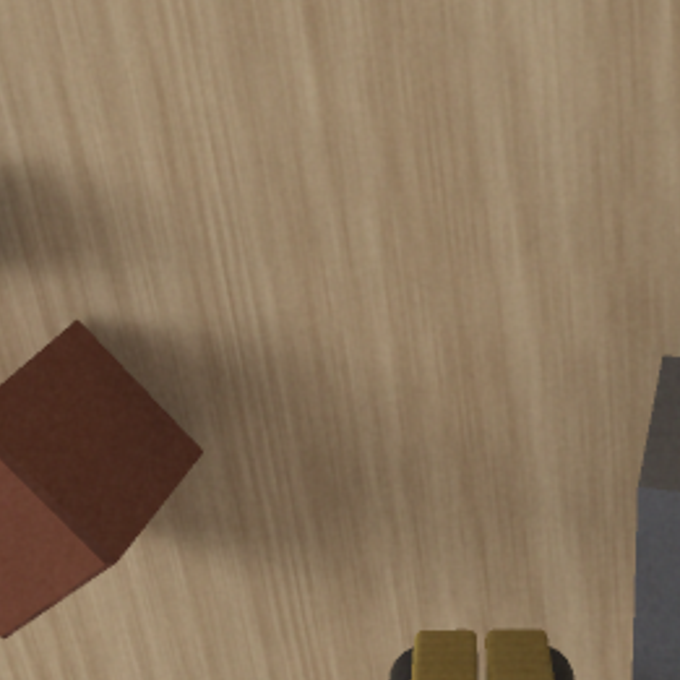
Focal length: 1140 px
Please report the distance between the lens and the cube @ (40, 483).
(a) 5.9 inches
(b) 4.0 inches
a

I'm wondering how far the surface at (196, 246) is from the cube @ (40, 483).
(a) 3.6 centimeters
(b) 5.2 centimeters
a

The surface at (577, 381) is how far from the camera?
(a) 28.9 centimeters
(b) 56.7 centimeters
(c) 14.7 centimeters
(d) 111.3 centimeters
c

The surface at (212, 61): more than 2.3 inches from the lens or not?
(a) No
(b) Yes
b

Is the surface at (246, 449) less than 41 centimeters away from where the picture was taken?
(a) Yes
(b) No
a

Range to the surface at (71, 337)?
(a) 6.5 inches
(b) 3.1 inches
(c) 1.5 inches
a

